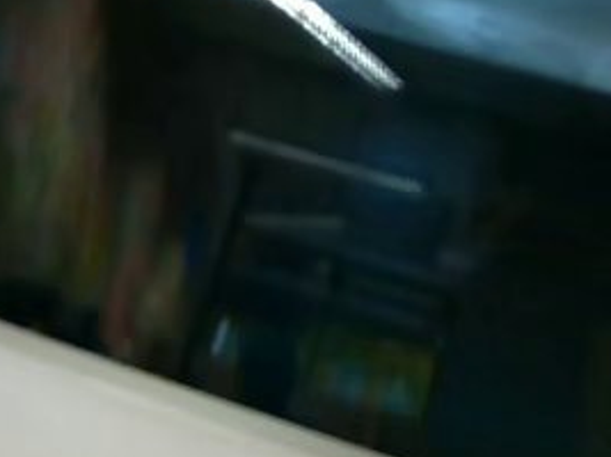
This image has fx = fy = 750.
Input: Is it the case that pixel 534,53 is closer to the camera than pixel 397,359? Answer yes or no.
Output: No
Input: Checking: how far is pixel 90,49 from my camera right now? (Unit: metres) Leave out the unit.
Output: 2.07
Input: Given 1 meter, is pixel 477,206 nearer the camera than that? Answer yes or no.
Output: No
Input: Find the distance between pixel 483,140 and the camera. (Unit: metres) Leave out the unit.
Output: 2.13
Input: Which sits further from the lens, pixel 156,421 or pixel 335,163?
Output: pixel 335,163
